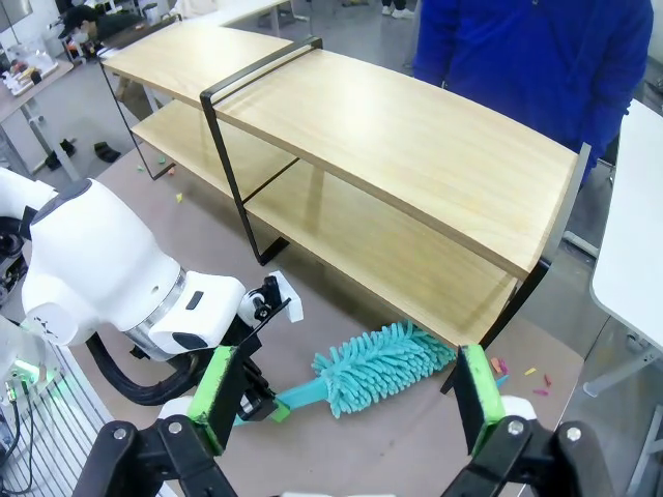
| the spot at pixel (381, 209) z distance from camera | 552 mm |
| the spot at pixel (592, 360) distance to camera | 1400 mm |
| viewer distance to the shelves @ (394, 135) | 365 mm |
